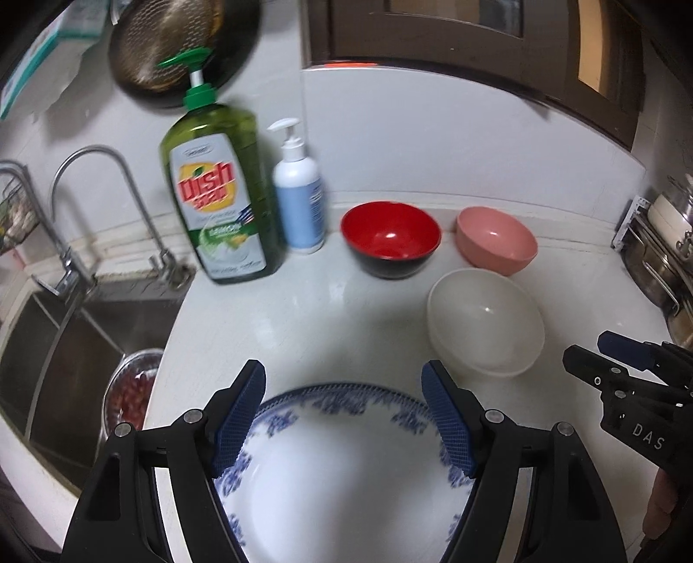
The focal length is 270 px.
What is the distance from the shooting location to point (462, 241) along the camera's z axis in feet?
1.08

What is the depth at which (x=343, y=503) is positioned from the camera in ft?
0.54

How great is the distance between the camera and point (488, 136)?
29.3cm

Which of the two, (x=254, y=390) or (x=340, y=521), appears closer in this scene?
(x=254, y=390)

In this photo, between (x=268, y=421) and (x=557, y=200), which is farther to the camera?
(x=557, y=200)

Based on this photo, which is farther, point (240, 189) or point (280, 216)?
point (280, 216)

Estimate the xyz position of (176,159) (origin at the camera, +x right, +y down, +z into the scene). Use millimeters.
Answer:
(-162, -131, 197)

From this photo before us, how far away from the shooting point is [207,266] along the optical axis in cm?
30.1

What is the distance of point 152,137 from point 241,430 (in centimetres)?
41.5

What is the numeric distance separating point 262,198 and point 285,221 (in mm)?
58

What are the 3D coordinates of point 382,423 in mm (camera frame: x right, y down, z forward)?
(32, 105, 197)

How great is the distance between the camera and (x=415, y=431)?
0.619ft

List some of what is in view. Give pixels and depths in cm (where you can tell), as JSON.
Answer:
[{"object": "green dish soap bottle", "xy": [216, 195], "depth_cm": 23.6}, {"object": "white pump bottle", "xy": [299, 195], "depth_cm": 29.5}, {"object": "strainer", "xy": [130, 389], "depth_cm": 34.4}, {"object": "pink bowl", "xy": [495, 242], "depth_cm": 36.2}, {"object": "rack", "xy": [666, 260]}, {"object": "white counter", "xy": [303, 312], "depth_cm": 30.3}]

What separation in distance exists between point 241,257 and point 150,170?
238 mm

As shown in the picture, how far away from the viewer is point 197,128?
18.7 centimetres

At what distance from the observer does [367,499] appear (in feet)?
0.55

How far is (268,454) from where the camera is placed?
0.597 ft

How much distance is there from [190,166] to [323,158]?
0.19 metres
